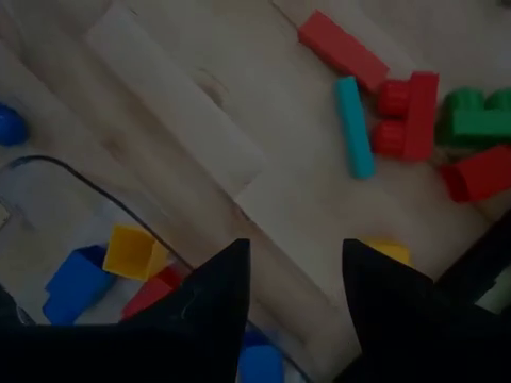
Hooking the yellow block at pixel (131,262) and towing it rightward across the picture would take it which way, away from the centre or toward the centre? toward the centre
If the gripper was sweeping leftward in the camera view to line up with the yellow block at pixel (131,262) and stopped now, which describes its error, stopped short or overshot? stopped short
